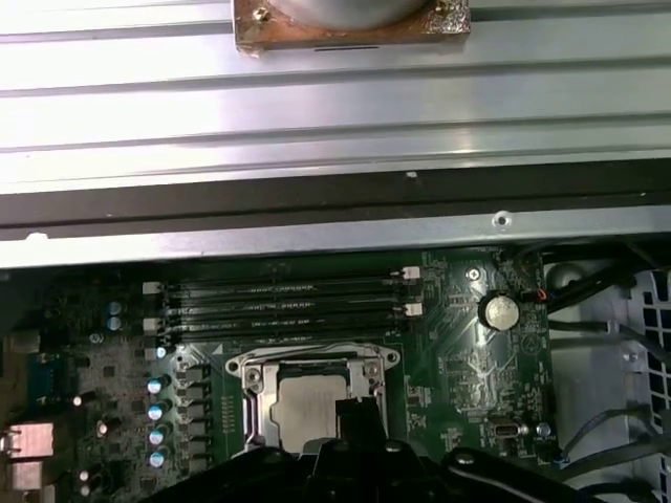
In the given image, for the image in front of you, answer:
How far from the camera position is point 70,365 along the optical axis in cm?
24.6

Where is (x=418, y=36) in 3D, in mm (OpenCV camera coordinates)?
(57, -147, 276)

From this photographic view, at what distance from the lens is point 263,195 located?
0.101 metres

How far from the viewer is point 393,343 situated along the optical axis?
24.8cm

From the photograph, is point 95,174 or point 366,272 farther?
point 95,174

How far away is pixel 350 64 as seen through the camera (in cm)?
28.2

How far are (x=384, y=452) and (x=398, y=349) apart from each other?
14.1 centimetres

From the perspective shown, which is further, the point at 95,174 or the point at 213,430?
the point at 95,174

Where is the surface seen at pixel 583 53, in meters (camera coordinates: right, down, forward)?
(0.172, -0.139, 0.283)

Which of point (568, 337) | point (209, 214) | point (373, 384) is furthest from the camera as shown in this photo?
point (568, 337)

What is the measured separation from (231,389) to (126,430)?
2.63 inches

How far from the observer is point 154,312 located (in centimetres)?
23.3

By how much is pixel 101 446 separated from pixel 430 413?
19.5cm

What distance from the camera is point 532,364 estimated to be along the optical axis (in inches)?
9.75

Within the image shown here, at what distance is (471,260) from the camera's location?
9.90 inches

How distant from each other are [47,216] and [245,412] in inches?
6.79

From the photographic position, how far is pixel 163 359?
0.247m

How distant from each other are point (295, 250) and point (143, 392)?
0.195 m

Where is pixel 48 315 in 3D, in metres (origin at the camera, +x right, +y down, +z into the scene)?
(-0.168, 0.035, 0.243)

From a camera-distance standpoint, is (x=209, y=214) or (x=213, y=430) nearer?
(x=209, y=214)

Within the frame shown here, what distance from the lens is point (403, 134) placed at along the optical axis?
0.283m

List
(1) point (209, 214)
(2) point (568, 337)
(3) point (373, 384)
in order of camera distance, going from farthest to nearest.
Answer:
(2) point (568, 337)
(3) point (373, 384)
(1) point (209, 214)

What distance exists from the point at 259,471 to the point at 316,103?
23.8cm
